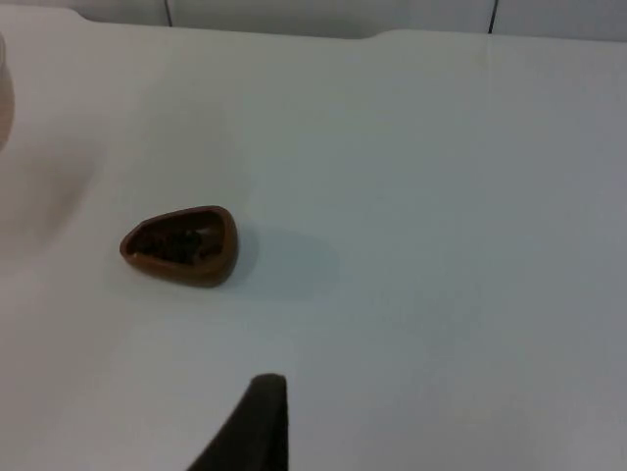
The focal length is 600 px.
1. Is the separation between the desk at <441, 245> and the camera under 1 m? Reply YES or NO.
YES
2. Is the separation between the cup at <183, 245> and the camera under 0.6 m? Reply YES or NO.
YES
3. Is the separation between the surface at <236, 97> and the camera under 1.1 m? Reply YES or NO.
YES
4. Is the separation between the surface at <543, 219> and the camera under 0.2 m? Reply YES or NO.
NO
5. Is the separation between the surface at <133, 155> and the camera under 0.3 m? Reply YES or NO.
NO
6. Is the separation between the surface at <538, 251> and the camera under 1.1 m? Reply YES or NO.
YES
